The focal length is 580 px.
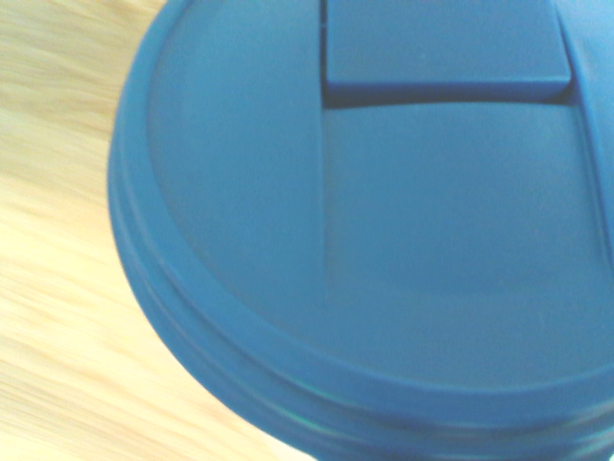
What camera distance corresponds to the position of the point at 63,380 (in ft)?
1.17

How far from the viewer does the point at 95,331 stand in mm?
366

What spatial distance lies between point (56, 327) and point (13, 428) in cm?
6.2

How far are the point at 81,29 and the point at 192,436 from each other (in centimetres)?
32.3

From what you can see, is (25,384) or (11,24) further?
(11,24)

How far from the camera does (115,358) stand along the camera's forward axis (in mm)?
360

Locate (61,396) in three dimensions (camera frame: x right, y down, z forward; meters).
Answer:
(-0.148, 0.102, 0.352)

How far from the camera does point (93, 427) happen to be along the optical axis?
34.5cm

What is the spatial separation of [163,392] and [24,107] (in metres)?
0.23

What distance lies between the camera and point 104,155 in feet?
1.37

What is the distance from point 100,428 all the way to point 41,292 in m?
0.10

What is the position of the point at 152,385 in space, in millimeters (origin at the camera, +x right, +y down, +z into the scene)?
(-95, 97, 355)

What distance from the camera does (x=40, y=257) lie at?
386mm

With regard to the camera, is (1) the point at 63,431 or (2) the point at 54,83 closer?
(1) the point at 63,431

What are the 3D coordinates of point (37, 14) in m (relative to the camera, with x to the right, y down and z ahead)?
(-0.215, -0.167, 0.466)

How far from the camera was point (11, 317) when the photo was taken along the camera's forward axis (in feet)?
1.21

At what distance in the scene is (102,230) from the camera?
39.4 cm

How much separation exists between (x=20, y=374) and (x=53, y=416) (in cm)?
3.4

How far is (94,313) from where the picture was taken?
371 millimetres

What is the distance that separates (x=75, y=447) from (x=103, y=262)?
4.47 inches

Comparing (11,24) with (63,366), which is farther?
(11,24)
